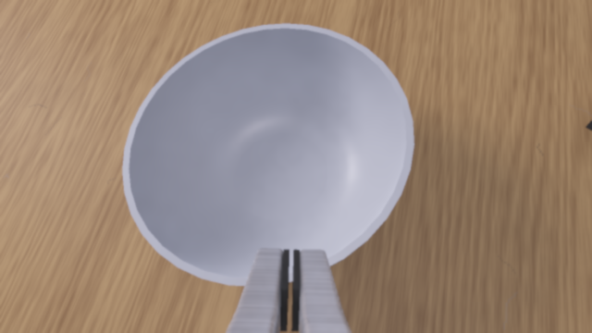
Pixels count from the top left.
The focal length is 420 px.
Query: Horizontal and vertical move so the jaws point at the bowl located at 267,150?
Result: 0.014 m to the left; 0.010 m up
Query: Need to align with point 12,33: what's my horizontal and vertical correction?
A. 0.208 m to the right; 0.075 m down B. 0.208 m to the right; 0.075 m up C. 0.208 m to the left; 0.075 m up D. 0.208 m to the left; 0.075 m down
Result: C
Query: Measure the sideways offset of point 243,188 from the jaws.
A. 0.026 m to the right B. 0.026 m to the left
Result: B
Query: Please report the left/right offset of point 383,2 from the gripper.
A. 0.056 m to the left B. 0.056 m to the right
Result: B
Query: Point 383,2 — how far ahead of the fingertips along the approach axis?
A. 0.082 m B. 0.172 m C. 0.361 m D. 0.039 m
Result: B
